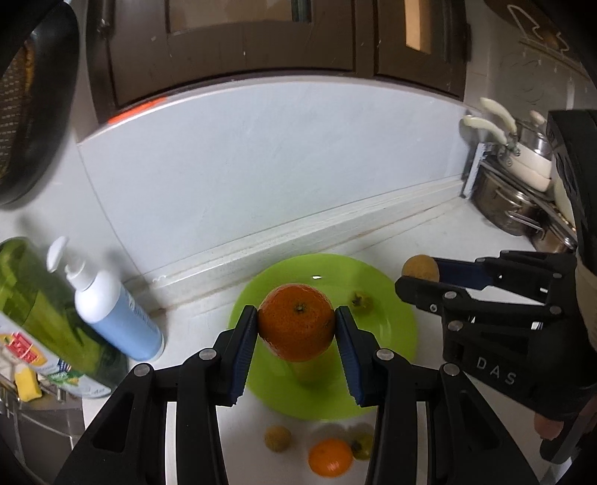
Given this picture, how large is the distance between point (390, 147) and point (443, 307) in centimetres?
30.6

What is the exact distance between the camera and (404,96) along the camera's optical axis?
25.9 centimetres

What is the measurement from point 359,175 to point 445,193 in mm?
295

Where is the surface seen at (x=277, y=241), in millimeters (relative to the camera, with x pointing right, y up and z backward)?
(-27, 17, -322)

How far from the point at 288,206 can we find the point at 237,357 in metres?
0.25

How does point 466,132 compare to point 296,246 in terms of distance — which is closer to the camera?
point 296,246

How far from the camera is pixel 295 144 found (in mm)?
250

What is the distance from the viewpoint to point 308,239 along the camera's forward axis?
34.1 cm

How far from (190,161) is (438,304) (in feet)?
0.81

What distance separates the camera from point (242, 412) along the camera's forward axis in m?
0.20

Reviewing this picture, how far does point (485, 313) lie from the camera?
0.07 m

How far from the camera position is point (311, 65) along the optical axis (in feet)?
0.80

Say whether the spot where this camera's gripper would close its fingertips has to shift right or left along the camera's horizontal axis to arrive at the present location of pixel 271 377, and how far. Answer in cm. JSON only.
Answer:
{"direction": "left", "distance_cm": 2.6}

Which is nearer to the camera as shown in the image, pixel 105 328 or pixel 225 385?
pixel 225 385

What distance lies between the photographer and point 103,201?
0.18 metres

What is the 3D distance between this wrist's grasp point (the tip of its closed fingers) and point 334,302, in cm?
17.2

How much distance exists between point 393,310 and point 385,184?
21.9 cm

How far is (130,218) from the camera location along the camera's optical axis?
0.682 ft

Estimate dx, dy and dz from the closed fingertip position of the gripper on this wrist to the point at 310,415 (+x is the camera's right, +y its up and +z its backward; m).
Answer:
(0.015, -0.122, -0.050)

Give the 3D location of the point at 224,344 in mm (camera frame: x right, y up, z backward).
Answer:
(-29, -36, -84)

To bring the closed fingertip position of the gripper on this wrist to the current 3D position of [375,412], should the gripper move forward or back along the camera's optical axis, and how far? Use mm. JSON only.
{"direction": "forward", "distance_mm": 60}

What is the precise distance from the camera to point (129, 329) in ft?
0.61

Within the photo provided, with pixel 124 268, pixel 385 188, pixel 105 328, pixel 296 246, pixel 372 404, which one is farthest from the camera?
pixel 385 188

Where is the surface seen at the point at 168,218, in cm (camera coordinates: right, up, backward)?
(-14.8, 4.1, -23.4)

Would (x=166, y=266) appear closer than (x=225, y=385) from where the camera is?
No

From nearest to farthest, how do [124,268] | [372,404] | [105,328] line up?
[372,404]
[105,328]
[124,268]

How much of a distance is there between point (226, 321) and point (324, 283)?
141 millimetres
